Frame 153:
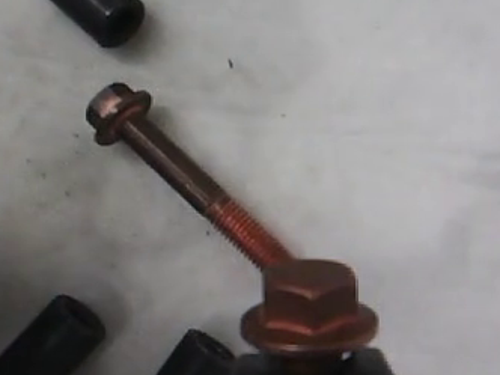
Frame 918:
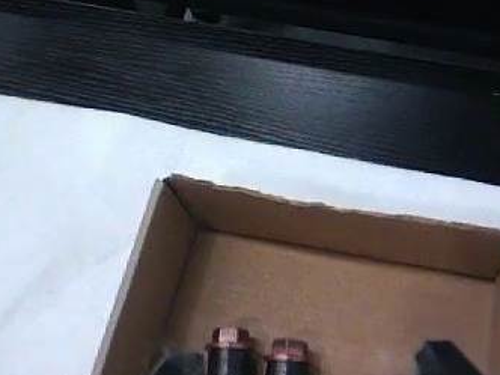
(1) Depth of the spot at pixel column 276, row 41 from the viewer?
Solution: 39.4 centimetres
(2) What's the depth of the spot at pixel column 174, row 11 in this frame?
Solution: 42.8 centimetres
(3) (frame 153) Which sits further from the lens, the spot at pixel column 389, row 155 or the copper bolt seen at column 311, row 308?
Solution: the spot at pixel column 389, row 155
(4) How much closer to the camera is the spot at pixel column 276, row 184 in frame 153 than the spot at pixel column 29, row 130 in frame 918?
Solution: 18.5 centimetres
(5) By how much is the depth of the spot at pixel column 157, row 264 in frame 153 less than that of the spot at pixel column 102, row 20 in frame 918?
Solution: 20.5 centimetres
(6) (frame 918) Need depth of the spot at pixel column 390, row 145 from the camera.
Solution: 35.9 centimetres
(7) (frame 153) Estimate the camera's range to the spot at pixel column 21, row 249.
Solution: 22.2 centimetres
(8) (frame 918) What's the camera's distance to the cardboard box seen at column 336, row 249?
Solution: 33.4 centimetres
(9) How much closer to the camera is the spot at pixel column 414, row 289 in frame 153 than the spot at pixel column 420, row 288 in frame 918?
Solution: 12.7 centimetres
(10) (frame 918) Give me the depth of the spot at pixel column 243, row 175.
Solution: 36.4 centimetres
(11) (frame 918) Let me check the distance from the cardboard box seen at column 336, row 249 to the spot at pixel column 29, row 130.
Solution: 17.4 centimetres
